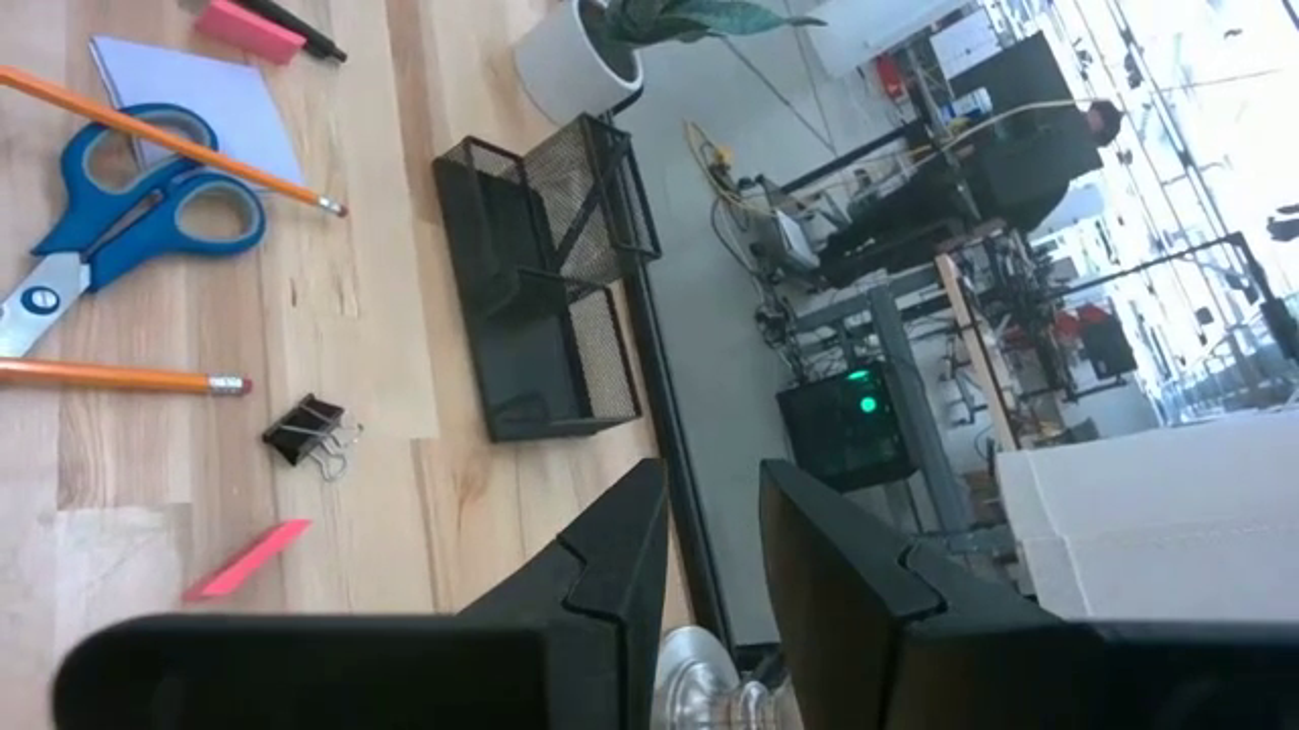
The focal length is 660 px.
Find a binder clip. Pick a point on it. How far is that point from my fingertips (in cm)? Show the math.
Where the fingertips would meet: at (715, 479), depth ≈ 10.9 cm
Binder clip: at (309, 428), depth ≈ 31.8 cm
Forward = object depth - fingertip depth = 31.8 - 10.9 = 20.9 cm
Right of the fingertips ≈ -17.7 cm
Down from the fingertips ≈ 1.1 cm
Distance = √(forward² + right² + down²) = √(20.9² + (-17.7)² + 1.1²) = 27.4 cm
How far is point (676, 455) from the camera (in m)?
0.572
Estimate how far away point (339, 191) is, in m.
0.391
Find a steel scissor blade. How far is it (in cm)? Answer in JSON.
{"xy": [55, 282], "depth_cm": 25.6}
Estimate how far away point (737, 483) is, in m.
2.448
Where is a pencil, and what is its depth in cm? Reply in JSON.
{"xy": [110, 114], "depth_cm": 27.6}
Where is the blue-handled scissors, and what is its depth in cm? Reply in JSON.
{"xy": [88, 256], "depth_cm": 26.6}
